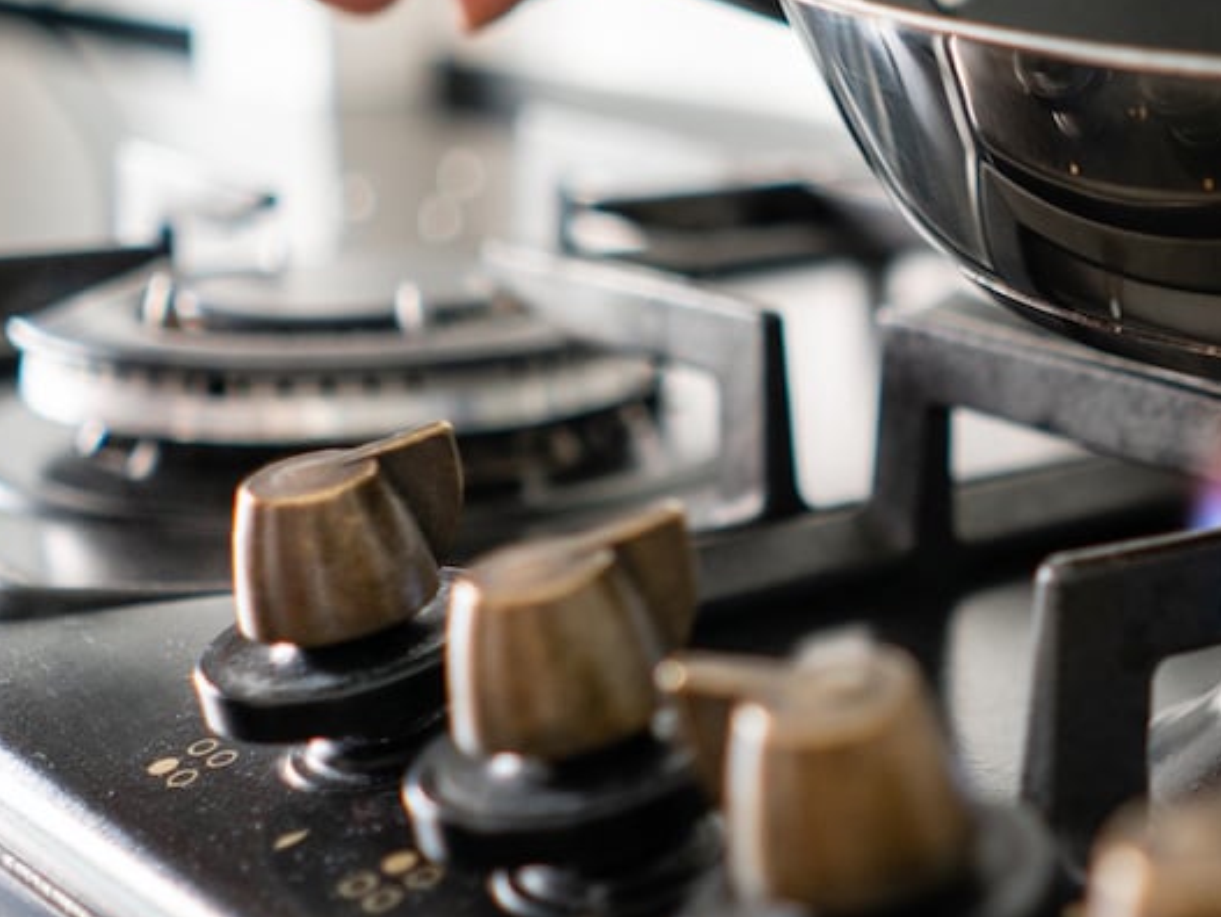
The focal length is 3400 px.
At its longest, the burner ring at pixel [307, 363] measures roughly 13.8 cm.
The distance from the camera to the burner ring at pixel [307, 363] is 72.7 cm.
